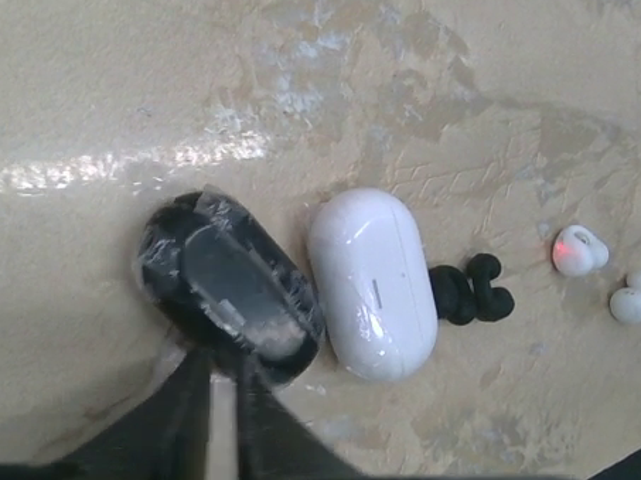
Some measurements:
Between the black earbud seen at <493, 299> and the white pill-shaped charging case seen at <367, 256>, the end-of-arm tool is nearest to the white pill-shaped charging case.
